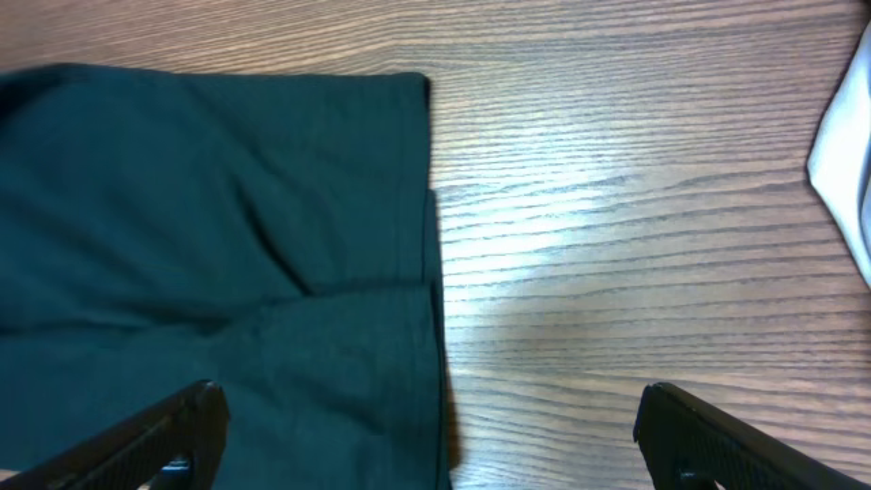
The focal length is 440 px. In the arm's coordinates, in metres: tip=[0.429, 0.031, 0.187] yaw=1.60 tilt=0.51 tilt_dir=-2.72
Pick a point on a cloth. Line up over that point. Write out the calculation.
Cloth: pixel (839, 154)
Where the gripper would land: (495, 310)
Error right in the image ≈ 0.185 m
Error up in the image ≈ 0.090 m
Image right, in the arm's axes = (cos(yaw), sin(yaw)) = (cos(1.60), sin(1.60)) = (-0.029, 1.000)
Image up, in the arm's axes = (-sin(yaw), cos(yaw)) = (-1.000, -0.029)
Move = error right * image right + error up * image up = 0.185 * (-0.029, 1.000) + 0.090 * (-1.000, -0.029) = (-0.095, 0.182) m
Goal = tip + move = (0.429, 0.031) + (-0.095, 0.182) = (0.334, 0.213) m
Distance to move = sqrt((-0.095)^2 + 0.182^2) = 0.205 m
Already lined up (within 0.02 m)? 0.205 >= 0.02, so no
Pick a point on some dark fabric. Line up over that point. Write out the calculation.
Dark fabric: pixel (219, 242)
Where the gripper would land: (495, 310)
Error right in the image ≈ -0.206 m
Error up in the image ≈ 0.043 m
Image right, in the arm's axes = (cos(yaw), sin(yaw)) = (cos(1.60), sin(1.60)) = (-0.029, 1.000)
Image up, in the arm's axes = (-sin(yaw), cos(yaw)) = (-1.000, -0.029)
Move = error right * image right + error up * image up = -0.206 * (-0.029, 1.000) + 0.043 * (-1.000, -0.029) = (-0.037, -0.207) m
Goal = tip + move = (0.429, 0.031) + (-0.037, -0.207) = (0.392, -0.176) m
Distance to move = sqrt((-0.037)^2 + (-0.207)^2) = 0.210 m
Already lined up (within 0.02 m)? 0.210 >= 0.02, so no
